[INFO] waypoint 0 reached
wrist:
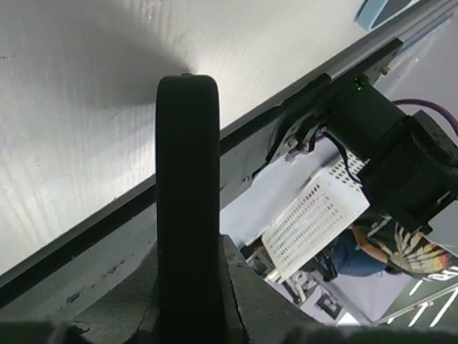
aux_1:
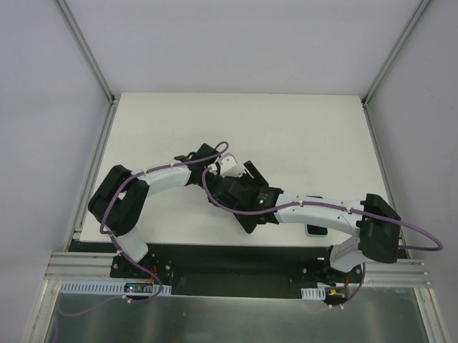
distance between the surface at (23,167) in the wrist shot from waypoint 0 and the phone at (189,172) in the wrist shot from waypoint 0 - 4 inches
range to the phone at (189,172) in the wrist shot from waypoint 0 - 4 inches
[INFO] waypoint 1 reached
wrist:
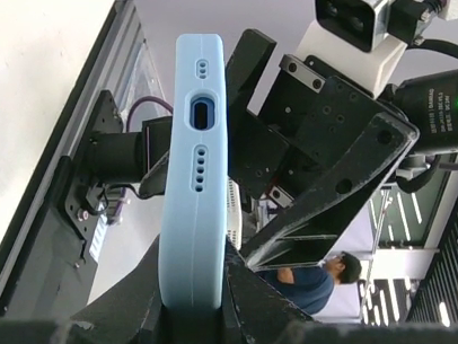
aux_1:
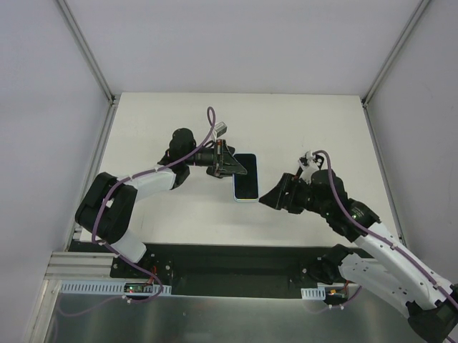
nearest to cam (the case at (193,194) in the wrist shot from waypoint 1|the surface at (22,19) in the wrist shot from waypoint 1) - The case at (193,194) in the wrist shot from waypoint 1
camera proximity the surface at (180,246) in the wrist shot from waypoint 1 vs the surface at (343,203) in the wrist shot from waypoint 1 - The surface at (180,246) in the wrist shot from waypoint 1
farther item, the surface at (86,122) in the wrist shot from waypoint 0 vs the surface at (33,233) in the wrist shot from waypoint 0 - The surface at (33,233) in the wrist shot from waypoint 0
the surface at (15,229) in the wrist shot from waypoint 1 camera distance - 15 inches
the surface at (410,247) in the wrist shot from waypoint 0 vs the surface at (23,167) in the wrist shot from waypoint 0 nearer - The surface at (23,167) in the wrist shot from waypoint 0
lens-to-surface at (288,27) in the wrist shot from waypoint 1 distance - 29 inches
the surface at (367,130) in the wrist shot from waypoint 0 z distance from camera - 17 inches
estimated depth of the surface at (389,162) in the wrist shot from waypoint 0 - 16 inches
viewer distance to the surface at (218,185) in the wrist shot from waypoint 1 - 4 inches
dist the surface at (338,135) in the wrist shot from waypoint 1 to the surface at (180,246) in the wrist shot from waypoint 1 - 8 inches
